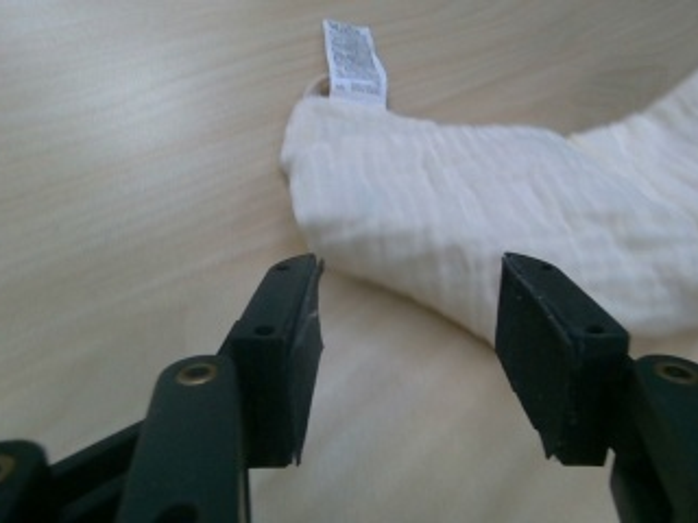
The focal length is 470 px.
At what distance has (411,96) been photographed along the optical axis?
0.258 m

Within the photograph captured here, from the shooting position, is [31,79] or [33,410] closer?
[33,410]

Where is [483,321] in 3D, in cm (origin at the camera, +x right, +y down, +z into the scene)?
(4.8, 2.2, 16.9)

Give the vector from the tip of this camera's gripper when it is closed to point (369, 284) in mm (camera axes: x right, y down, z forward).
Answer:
(-6, 2, 67)

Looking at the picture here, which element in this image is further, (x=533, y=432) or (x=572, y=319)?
(x=533, y=432)

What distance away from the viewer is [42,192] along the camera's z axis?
0.580ft

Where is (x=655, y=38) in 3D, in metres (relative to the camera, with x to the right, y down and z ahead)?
(0.250, -0.183, 0.374)

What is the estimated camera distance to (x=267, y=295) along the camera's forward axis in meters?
0.086

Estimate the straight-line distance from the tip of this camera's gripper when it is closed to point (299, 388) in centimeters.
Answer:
4.3

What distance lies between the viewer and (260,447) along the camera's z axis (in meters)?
0.074

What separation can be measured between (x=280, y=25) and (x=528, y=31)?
0.182m

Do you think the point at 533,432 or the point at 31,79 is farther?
the point at 31,79

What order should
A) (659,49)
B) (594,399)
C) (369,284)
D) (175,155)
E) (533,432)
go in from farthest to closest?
(659,49) > (175,155) > (369,284) > (533,432) > (594,399)

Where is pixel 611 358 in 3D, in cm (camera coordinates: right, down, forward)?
(3.8, 1.4, 6.7)

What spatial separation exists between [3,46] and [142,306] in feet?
0.527

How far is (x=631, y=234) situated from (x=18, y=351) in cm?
22.6

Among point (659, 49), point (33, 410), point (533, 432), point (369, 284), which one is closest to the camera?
point (33, 410)

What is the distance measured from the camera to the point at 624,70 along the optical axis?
0.327 m

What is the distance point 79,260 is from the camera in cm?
16.3

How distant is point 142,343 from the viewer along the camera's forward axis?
15.0cm

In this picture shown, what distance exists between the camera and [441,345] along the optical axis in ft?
0.554

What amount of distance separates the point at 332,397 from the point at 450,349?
4.7cm

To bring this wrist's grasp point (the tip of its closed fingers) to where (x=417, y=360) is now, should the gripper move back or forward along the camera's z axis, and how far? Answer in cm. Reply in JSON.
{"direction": "forward", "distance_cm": 5.1}

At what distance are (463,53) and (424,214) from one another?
17.3 cm

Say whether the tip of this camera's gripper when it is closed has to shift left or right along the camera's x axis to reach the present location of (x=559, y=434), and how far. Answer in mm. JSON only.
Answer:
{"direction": "right", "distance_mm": 17}

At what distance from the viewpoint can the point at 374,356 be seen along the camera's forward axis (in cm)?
16.1
